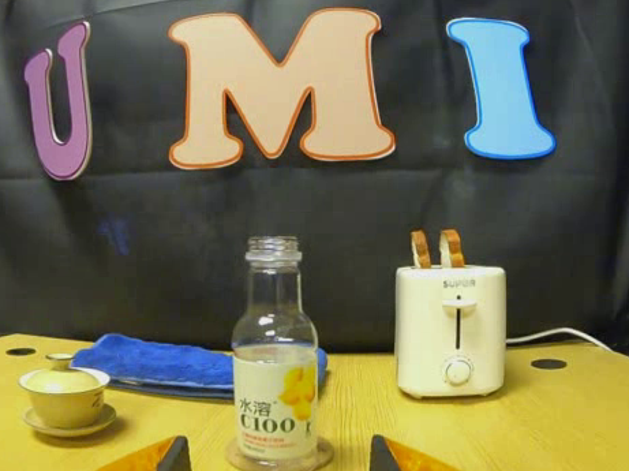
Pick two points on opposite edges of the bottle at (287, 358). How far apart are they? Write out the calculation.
Real size ≈ 6.9 cm
Edges: (232, 358), (321, 358)
Apparent size = 321 - 232 = 89 px
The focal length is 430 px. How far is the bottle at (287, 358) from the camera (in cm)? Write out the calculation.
Distance from the camera = focal length × real size / apparent size = 430 × 6.9 / 89 = 33.3 cm
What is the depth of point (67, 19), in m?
0.757
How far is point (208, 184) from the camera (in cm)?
75.1
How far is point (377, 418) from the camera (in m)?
0.456
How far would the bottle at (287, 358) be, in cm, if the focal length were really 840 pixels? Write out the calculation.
Distance from the camera = focal length × real size / apparent size = 840 × 6.9 / 89 = 65.1 cm
